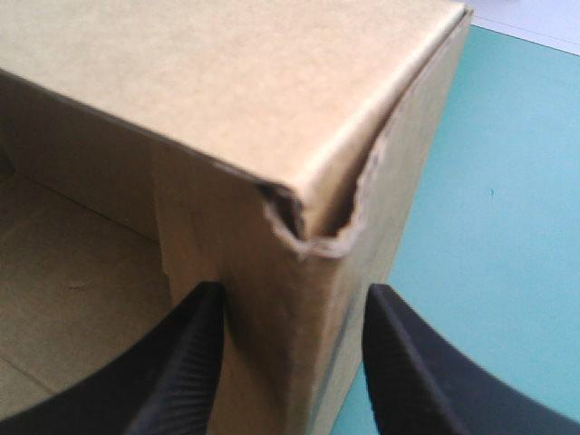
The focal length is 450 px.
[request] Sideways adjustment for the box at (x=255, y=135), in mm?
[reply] 8 mm left
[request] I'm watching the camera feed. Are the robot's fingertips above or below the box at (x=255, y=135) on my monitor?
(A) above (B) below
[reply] B
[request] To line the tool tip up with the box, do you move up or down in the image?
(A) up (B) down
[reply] A
